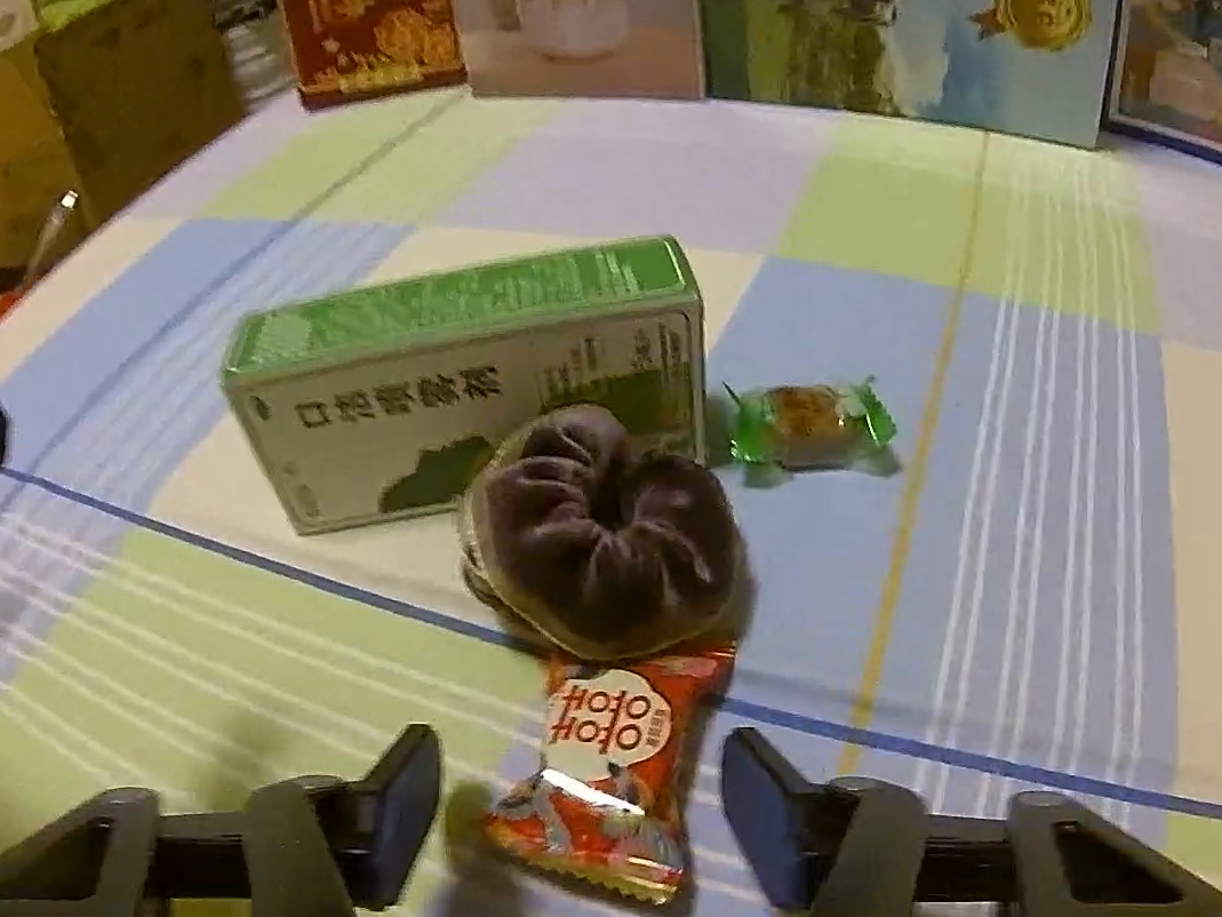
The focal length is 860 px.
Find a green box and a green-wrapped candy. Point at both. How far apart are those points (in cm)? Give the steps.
Green box: pixel (468, 374), depth: about 19.7 cm
Green-wrapped candy: pixel (811, 425), depth: about 21.5 cm
Gap in the image plane: about 8.7 cm
Depth gap = 21.5 - 19.7 = 1.8 cm
Straight-line distance = sqrt(gap in the image plane^2 + depth gap^2) = sqrt(8.7^2 + 1.8^2) = 8.9 cm
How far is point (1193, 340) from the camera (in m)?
0.240
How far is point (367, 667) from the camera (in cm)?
20.0
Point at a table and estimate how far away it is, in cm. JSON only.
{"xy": [1039, 460], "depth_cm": 21.5}
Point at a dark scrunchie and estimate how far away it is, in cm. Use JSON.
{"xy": [616, 540], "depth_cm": 17.2}
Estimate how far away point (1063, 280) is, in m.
0.268
